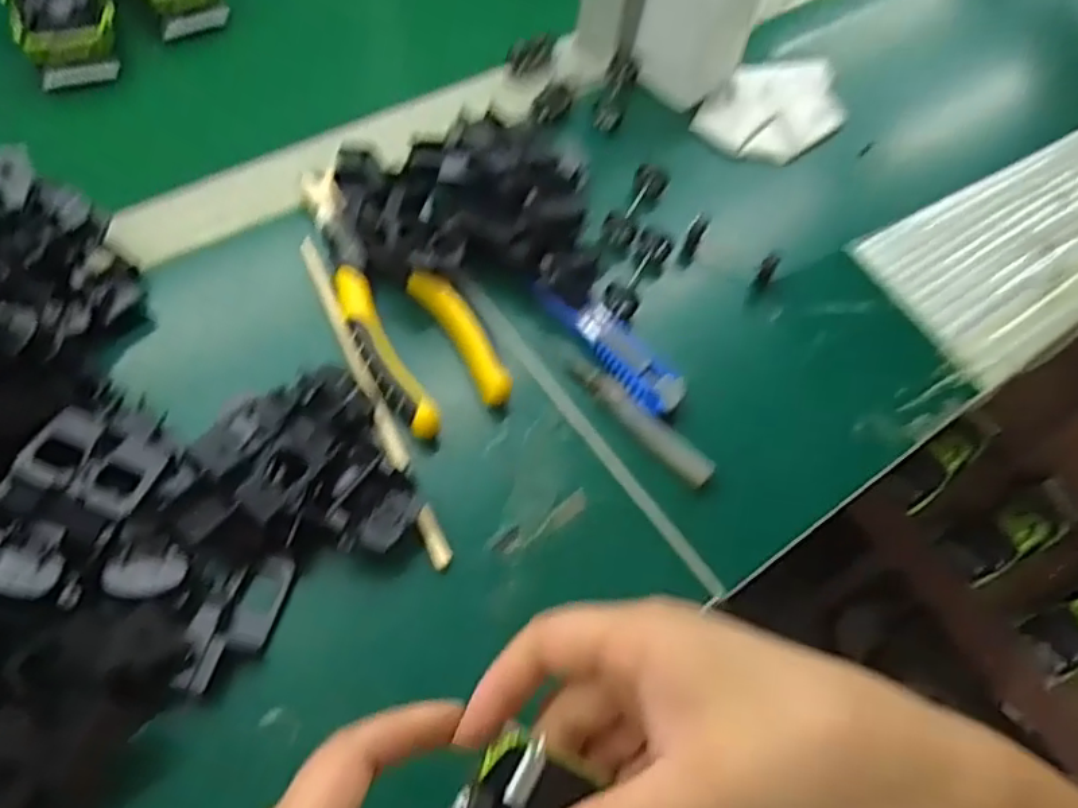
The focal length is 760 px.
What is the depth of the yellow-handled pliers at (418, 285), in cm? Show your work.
Edges: (301, 179), (440, 426)
Real size across the line of sight ≈ 14.5 cm
Apparent size = √((440 - 301)² + (426 - 179)²) = 283 px
Distance = focal length · real size / apparent size = 760 · 14.5 / 283 = 38.9 cm
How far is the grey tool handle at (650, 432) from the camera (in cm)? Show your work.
Edges: (571, 364), (709, 480)
Real size across the line of sight ≈ 8.9 cm
Apparent size = √((709 - 571)² + (480 - 364)²) = 180 px
Distance = focal length · real size / apparent size = 760 · 8.9 / 180 = 37.6 cm
